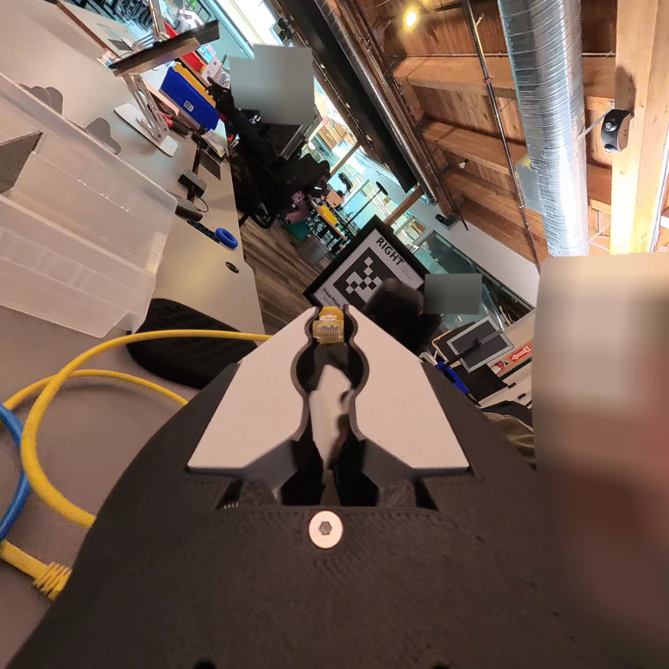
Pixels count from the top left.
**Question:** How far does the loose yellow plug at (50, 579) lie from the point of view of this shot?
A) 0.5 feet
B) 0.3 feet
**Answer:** A

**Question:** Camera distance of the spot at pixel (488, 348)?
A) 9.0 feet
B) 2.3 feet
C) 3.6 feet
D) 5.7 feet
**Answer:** D

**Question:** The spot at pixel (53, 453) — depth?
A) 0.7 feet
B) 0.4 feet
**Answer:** A

